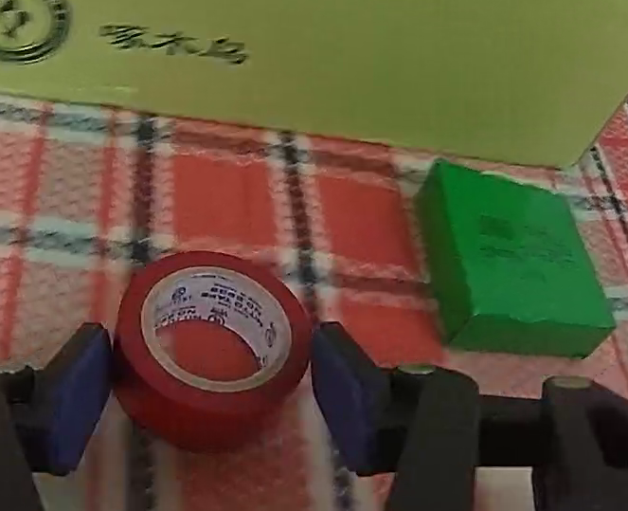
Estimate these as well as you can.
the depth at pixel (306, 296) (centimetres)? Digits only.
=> 20.4
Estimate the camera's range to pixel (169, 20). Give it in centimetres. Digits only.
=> 19.6
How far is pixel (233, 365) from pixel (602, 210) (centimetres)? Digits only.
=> 19.8
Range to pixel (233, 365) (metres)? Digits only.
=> 0.156
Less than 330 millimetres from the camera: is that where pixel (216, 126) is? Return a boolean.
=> True
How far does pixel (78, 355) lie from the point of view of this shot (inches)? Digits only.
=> 4.8
